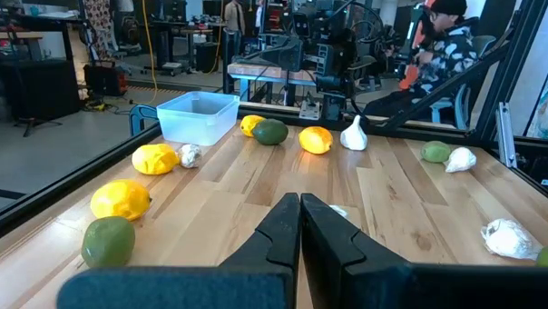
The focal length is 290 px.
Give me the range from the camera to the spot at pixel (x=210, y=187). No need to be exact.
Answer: 45 centimeters.
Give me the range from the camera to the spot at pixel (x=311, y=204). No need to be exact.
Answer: 9 centimeters.
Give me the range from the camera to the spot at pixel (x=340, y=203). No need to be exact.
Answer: 43 centimeters.
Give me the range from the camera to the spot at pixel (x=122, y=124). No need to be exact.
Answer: 317 centimeters.
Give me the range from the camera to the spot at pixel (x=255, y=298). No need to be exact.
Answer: 4 centimeters.
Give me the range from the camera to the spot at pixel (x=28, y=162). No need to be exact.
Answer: 226 centimeters.
